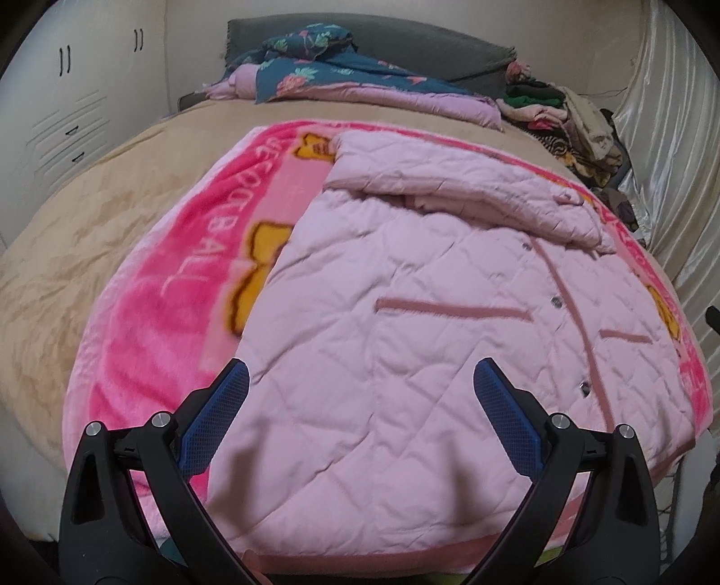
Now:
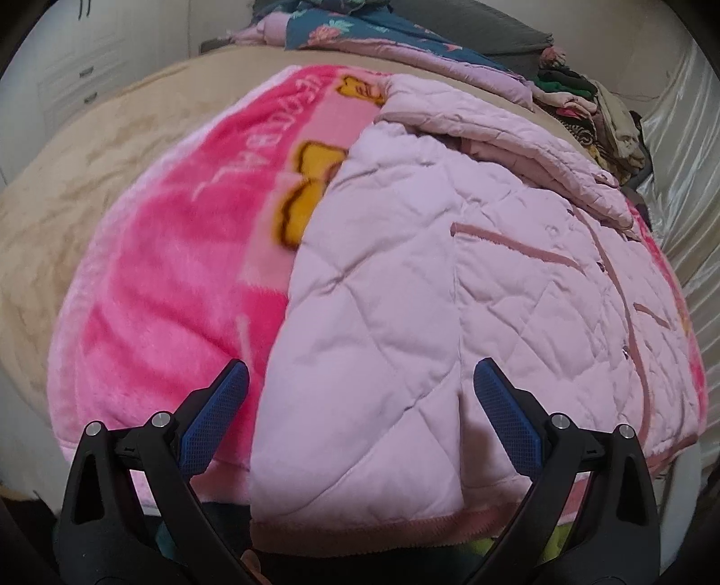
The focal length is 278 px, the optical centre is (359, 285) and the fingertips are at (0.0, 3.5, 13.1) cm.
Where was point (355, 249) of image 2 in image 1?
[278, 344]
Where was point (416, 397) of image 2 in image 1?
[328, 463]
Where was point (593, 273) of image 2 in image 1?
[543, 315]
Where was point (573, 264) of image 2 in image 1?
[515, 313]
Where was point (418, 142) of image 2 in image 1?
[359, 210]
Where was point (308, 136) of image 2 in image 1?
[261, 215]
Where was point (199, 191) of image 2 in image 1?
[167, 285]
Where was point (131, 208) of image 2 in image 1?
[116, 297]
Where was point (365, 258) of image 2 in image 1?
[286, 351]
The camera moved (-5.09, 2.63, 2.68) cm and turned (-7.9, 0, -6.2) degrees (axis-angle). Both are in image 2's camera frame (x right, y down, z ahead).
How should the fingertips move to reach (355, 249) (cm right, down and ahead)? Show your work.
Same point in image 1: (278, 344)
Lens distortion: small
With the camera's turn undone = (278, 344) rotated by (7.9, 0, 6.2) degrees = (276, 296)
Disparity in x = 276 - 355 = -79 px
Pixels from centre = 276 - 359 = -83 px
Depth = (focal length × move right - pixels from centre × move ahead) / disparity = (278 × (-5.09) - (-83) × 2.68) / (-79) = (-1415.02 - (-222.44)) / (-79) = -1192.58 / (-79) = 15.1 cm
Right of the camera = (x - centre x) × depth / focal length = (355 - 359) × 15.1 / 278 = -0.2 cm
Down from the camera = (y - centre y) × depth / focal length = (249 - 285) × 15.1 / 278 = -2.0 cm
From the fingertips = (right, down, depth) - fingertips = (-0.2, -2.0, 15.1) - (0.0, 3.5, 13.1) = (-0.2, -5.5, 2.0) cm
Between the fingers? no
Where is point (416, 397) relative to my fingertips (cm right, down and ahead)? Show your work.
Same point in image 1: (328, 463)
Lens distortion: too large to triangulate
Depth ≈ 11.3 cm
Right of the camera ≈ 2.5 cm
Down from the camera ≈ 4.9 cm
From the fingertips = (right, down, depth) - fingertips = (2.5, 4.9, 11.3) - (0.0, 3.5, 13.1) = (2.5, 1.4, -1.8) cm
Between the fingers? maybe
